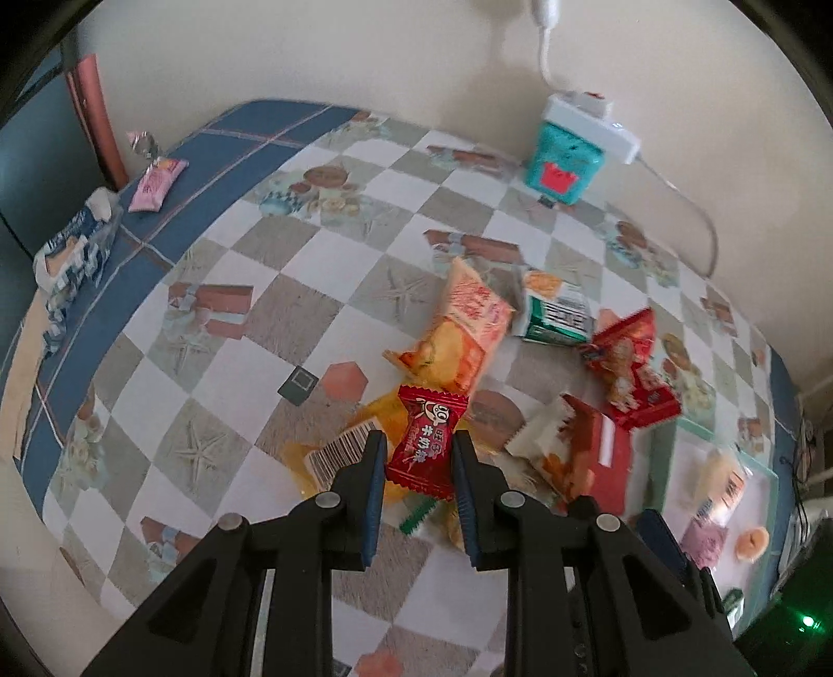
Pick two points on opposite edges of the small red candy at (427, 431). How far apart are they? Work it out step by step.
Real size ≈ 4.1 cm
Opposite edges: (418, 493), (434, 390)
Size in pixels = √((434 − 418)² + (493 − 390)²) = 104 px
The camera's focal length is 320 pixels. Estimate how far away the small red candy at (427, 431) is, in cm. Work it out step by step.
Distance = focal length × real size / size in pixels = 320 × 4.1 / 104 = 12.6 cm
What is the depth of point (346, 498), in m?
0.081
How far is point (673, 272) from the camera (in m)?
0.325
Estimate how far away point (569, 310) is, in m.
0.232
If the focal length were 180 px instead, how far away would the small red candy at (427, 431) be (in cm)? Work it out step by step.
Distance = focal length × real size / size in pixels = 180 × 4.1 / 104 = 7.1 cm
